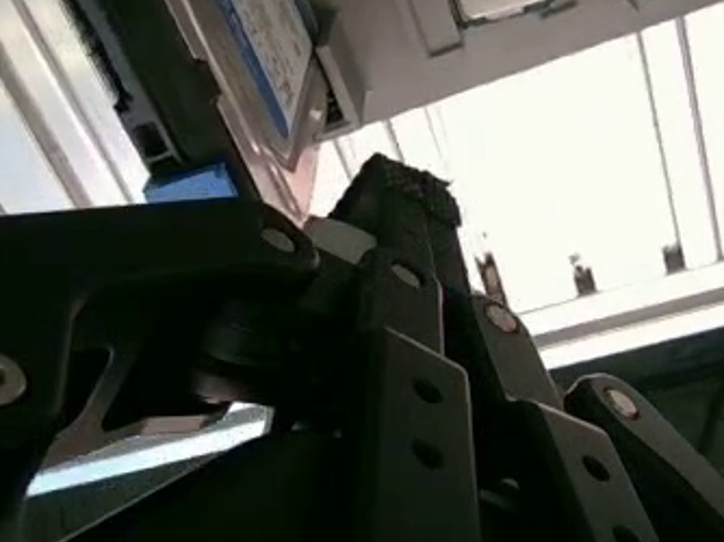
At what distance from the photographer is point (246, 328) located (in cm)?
11.0

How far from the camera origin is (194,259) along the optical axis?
10.3 centimetres

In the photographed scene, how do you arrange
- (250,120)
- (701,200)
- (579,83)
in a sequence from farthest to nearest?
(701,200)
(579,83)
(250,120)

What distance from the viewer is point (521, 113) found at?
0.350 meters

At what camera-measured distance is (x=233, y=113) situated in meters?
0.192

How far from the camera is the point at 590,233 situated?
38.0cm

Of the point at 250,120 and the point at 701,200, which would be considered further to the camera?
the point at 701,200

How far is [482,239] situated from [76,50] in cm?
18.8

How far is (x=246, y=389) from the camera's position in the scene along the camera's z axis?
11.2 centimetres

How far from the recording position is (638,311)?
1.317ft

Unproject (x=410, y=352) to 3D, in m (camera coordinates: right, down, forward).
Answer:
(0.006, 0.010, 0.102)

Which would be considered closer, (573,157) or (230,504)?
(230,504)

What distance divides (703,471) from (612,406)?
0.014 m

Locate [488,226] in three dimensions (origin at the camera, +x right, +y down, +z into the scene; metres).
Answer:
(0.056, -0.020, 0.379)

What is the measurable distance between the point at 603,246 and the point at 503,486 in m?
0.297

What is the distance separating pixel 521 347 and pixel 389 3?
8.58 inches

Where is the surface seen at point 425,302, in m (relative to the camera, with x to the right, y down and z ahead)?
(0.009, 0.004, 0.122)

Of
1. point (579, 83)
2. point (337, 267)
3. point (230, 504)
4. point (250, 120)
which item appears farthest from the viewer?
point (579, 83)

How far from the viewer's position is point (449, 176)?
0.366 meters

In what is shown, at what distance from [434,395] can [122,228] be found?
0.136ft

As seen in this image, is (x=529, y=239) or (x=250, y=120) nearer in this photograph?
(x=250, y=120)

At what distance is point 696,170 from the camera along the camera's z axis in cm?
36.2

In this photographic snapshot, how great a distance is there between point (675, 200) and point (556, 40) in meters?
0.095
